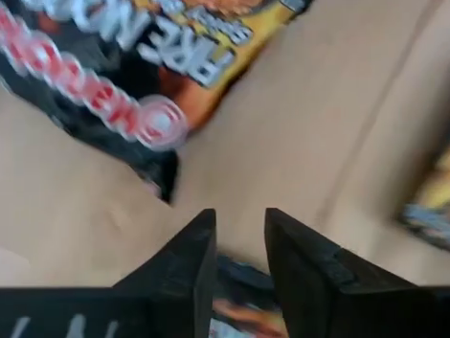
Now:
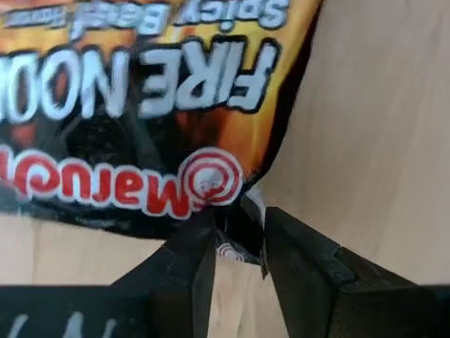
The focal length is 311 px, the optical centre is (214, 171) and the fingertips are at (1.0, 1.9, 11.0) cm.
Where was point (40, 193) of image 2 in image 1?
[35, 73]
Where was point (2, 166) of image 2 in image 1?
[15, 34]
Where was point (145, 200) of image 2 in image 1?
[109, 112]
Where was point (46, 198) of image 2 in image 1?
[37, 78]
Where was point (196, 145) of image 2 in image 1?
[162, 92]
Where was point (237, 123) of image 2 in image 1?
[194, 91]
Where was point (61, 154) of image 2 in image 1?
[66, 50]
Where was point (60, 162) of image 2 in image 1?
[63, 56]
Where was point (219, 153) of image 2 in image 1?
[175, 107]
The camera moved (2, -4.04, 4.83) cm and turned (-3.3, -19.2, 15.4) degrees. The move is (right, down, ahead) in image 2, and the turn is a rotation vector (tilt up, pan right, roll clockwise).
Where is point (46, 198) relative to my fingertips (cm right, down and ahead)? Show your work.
Same point in image 1: (37, 78)
Lens distortion: small
Without the rotation = (37, 78) rotated by (3.3, 19.2, -15.4) degrees = (137, 103)
Disparity in y = 103 - 198 = -95 px
Pixels from centre = 103 - 171 = -68 px
Depth = (focal length * move down - pixels from centre * move ahead) / disparity = (311 * (-4.04) - (-68) * 4.83) / (-95) = (-1256.44 - (-328.44)) / (-95) = -928 / (-95) = 9.8 cm
Right of the camera = (x - centre x) * depth / focal length = (46 - 214) * 9.8 / 311 = -5.3 cm
Down from the camera = (y - centre y) * depth / focal length = (198 - 171) * 9.8 / 311 = 0.9 cm
Offset = (right, down, depth) - fingertips = (-5.3, 0.9, 9.8) - (1.0, 1.9, 11.0) = (-6.3, -1.0, -1.2) cm
Between the fingers? no
